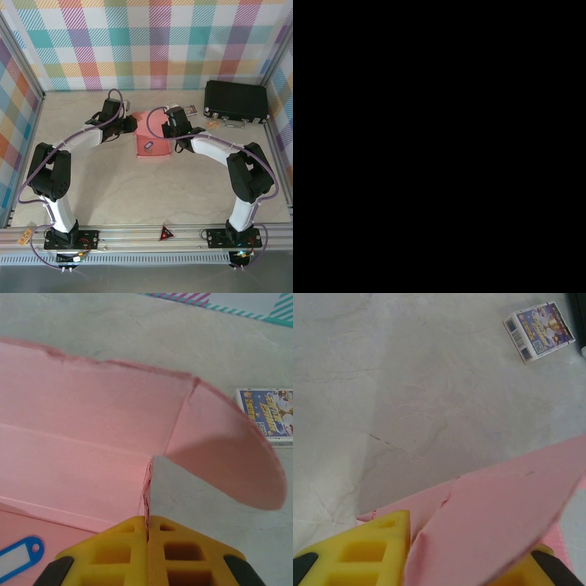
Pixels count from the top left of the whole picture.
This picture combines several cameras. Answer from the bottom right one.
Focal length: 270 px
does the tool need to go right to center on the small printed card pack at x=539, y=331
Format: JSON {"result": true}
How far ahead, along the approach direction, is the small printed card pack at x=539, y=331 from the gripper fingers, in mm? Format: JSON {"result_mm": 261}
